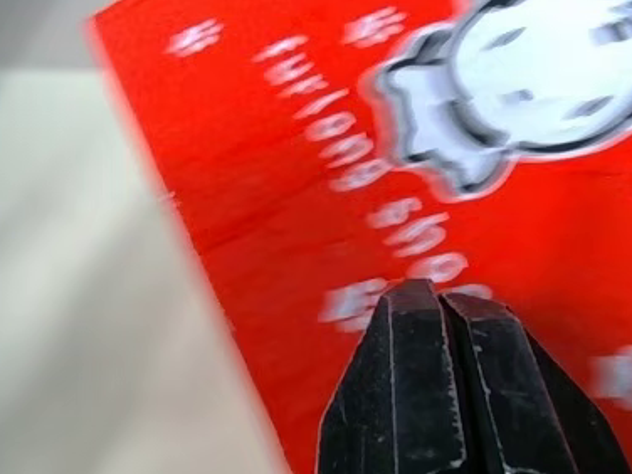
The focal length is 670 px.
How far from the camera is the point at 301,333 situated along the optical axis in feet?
0.408

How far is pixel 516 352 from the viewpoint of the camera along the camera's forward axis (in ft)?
0.240

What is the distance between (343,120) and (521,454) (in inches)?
3.63

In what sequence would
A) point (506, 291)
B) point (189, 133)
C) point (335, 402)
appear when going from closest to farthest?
point (335, 402), point (506, 291), point (189, 133)

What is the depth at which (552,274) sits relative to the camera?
0.354ft

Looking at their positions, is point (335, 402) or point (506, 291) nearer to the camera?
point (335, 402)

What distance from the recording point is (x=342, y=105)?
0.464 ft

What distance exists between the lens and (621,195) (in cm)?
10.8

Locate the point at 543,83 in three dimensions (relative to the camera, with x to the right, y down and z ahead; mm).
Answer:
(43, -29, 124)

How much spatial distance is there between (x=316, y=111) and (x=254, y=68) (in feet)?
0.071

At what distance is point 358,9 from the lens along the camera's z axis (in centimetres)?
15.0

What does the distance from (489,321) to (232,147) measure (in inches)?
3.31

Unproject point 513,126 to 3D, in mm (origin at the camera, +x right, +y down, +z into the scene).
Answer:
(37, -21, 122)

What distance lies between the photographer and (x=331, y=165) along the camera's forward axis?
0.136 m

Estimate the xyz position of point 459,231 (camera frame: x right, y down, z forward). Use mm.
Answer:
(26, -1, 119)

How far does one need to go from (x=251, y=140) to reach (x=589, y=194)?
2.84 inches

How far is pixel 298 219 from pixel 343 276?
0.017m

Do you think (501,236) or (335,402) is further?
(501,236)

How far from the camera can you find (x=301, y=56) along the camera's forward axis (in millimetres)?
151

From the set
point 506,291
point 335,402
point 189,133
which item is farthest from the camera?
point 189,133

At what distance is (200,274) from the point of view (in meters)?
0.139

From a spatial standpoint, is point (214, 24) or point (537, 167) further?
point (214, 24)

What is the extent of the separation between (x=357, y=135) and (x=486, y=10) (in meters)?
0.037
